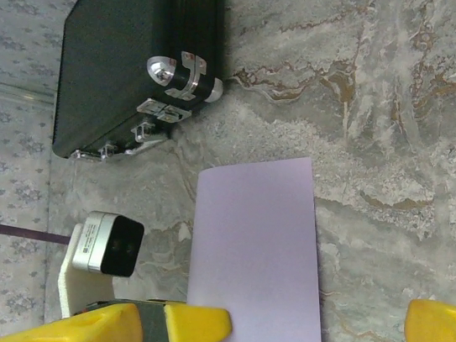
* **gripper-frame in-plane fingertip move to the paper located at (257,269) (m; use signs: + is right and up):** [-0.009, -0.064]
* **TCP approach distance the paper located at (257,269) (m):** 0.104
